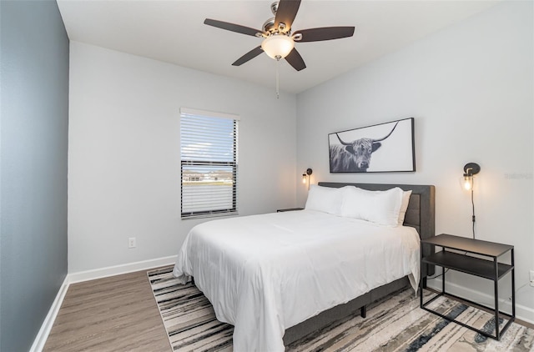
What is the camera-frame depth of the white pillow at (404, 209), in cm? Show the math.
Edge pixels: (408, 190), (398, 224)
True size parallel to the image plane ~ 38.2 cm
Size in pixels = sqrt((408 - 398)**2 + (224 - 190)**2) = 35 px
Focal length ~ 240 px
Distance = focal length * true size / size in pixels = 240 * 38.2 / 35 = 261.9 cm
